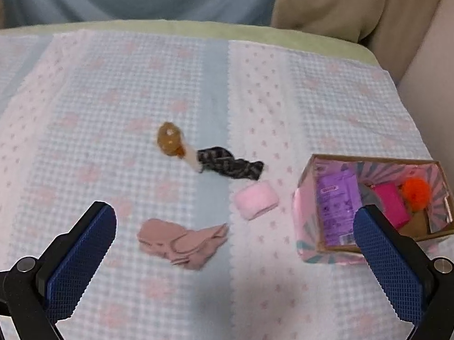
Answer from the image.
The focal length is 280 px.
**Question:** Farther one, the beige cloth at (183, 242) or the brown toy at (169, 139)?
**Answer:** the brown toy

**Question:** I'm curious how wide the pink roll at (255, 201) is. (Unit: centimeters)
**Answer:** approx. 7.7 centimeters

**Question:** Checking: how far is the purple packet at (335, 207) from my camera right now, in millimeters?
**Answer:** approx. 473 millimeters

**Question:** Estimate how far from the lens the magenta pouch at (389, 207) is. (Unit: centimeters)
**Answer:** approx. 48.2 centimeters

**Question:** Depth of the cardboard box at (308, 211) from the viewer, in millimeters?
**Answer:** approx. 452 millimeters

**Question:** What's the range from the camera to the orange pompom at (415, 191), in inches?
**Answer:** approx. 19.6 inches

